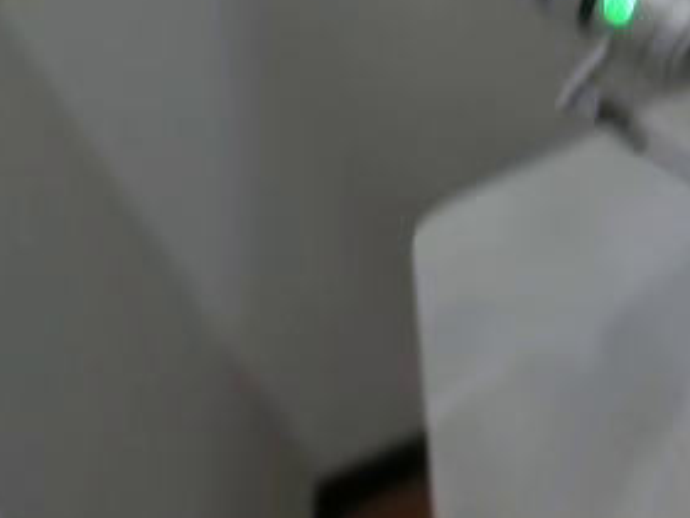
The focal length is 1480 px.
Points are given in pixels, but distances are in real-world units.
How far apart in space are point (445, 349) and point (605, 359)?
10.3 cm

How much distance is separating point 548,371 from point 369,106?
113.7cm

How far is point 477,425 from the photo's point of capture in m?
0.665

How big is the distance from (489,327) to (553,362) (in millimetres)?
63

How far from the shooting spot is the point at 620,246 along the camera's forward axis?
73.6cm

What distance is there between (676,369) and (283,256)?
1.321 metres

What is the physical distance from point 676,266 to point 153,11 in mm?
1118

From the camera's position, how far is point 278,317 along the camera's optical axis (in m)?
1.982

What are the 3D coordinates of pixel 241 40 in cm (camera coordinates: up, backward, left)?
(25.6, -172.7, 12.0)

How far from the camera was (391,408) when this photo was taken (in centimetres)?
209.7

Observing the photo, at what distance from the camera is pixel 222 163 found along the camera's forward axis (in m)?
1.838

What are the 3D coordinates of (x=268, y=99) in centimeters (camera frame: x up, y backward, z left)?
(19.2, -177.9, 9.1)

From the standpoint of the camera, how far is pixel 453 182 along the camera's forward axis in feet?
6.057

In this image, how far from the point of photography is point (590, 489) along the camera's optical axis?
1.911ft

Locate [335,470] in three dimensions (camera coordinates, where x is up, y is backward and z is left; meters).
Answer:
(-0.302, -2.131, 0.014)

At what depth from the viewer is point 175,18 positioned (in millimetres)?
1709

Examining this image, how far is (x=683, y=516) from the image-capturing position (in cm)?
54.2

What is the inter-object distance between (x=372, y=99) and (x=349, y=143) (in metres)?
0.069
